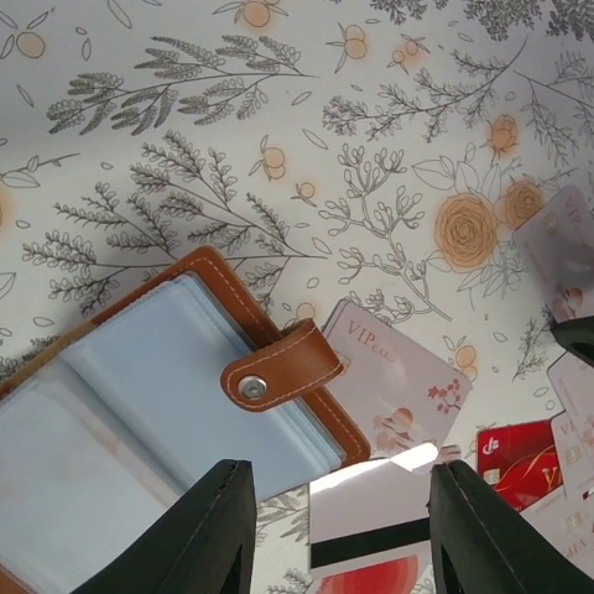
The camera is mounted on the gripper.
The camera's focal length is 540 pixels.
Prompt: Which side should the gripper move toward to increase its distance from the pale VIP card at [557, 238]?
Response: left

Prompt: Picture-wise, is the pale VIP card at [557, 238] up or down from the card holder at [32, 489]?
Response: up

Prompt: which way do i move the gripper sideways to line up with the metal snap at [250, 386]?
Response: left

Prompt: As the image shows it, is the red card at [516, 448] left or right of the card holder at [32, 489]?
Response: right

Prompt: Looking at this image, if the gripper moves 20 centimetres forward, will the fingertips stop short of the metal snap?
Response: no

